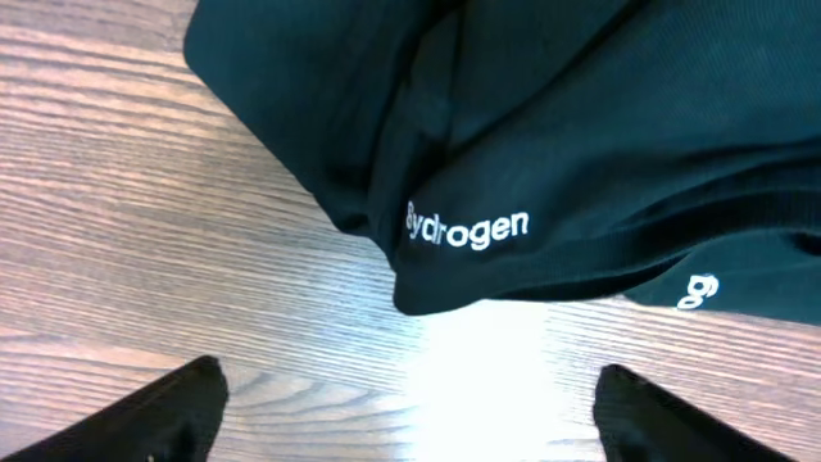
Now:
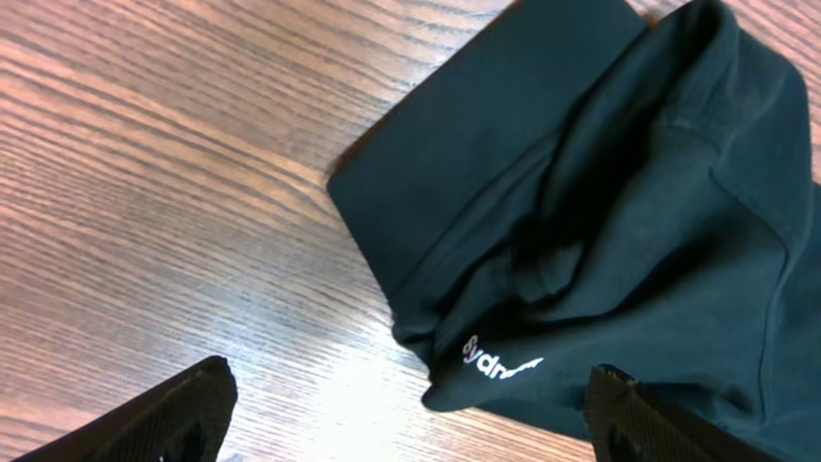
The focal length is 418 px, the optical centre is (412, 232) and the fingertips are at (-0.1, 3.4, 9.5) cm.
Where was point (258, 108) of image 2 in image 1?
[131, 4]
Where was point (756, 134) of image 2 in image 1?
out of view
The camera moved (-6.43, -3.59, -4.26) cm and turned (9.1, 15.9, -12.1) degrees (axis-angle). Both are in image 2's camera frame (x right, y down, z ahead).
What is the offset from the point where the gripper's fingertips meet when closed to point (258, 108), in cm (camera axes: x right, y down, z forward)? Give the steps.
Match in image 1: (131, 4)
Lens distortion: small
Corrected for the turn = (131, 4) rotated by (-9.1, -15.9, 12.1) degrees = (23, -31)
Disparity in x = 23 − 258 = -235 px
Pixels from centre = 23 − 412 = -389 px
Depth = (focal length × move right − pixels from centre × move ahead) / disparity = (418 × (-6.43) − (-389) × (-4.26)) / (-235) = (-2687.74 − 1657.14) / (-235) = -4344.88 / (-235) = 18.5 cm
Right of the camera = (x − centre x) × depth / focal length = (258 − 412) × 18.5 / 418 = -6.8 cm
Down from the camera = (y − centre y) × depth / focal length = (108 − 232) × 18.5 / 418 = -5.5 cm
Offset = (right, down, depth) − fingertips = (-6.8, -5.5, 18.5) − (-0.1, 3.4, 9.5) = (-6.7, -8.9, 9.0) cm
Between the fingers? no
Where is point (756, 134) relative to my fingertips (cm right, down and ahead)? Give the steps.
Match in image 1: out of view, so can't triangulate
Estimated depth ≈ 19.3 cm
Right of the camera ≈ 16.1 cm
Down from the camera ≈ -4.6 cm
Offset = (right, down, depth) − fingertips = (16.1, -4.6, 19.3) − (-0.1, 3.4, 9.5) = (16.2, -8.0, 9.8) cm
Between the fingers? no
